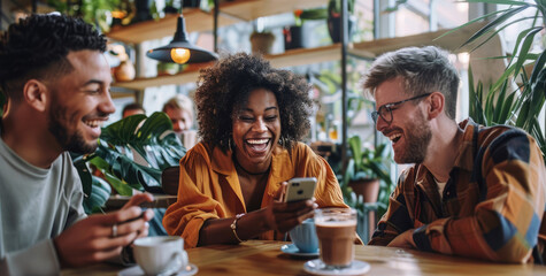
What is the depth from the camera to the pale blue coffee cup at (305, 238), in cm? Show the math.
Opposite edges: (308, 218), (308, 253)
Actual size parallel to the image plane ≈ 9.2 cm
Size in pixels = 253 − 218 = 35 px
Focal length ≈ 470 px
Distance = focal length × actual size ÷ size in pixels = 470 × 9.2 ÷ 35 = 123.5 cm
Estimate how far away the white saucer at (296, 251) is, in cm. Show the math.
Opposite edges: (281, 246), (318, 255)
Actual size parallel to the image plane ≈ 10.3 cm
Size in pixels = √((318 − 281)² + (255 − 246)²) = 38 px
Distance = focal length × actual size ÷ size in pixels = 470 × 10.3 ÷ 38 = 127.4 cm
